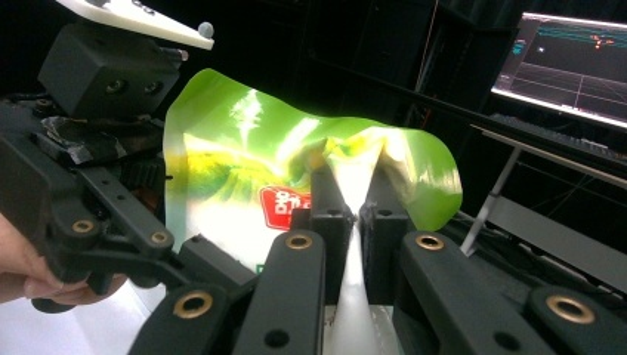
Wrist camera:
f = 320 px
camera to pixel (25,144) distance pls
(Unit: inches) It's 4.7 in away.
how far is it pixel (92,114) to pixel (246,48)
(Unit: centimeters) Approximately 137.9 cm.
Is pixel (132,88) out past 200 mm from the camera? no
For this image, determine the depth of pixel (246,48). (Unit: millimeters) Close to 1397 mm.
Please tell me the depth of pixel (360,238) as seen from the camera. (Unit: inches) Looks like 3.3 in.
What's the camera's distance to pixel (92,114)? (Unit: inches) About 5.6 in.
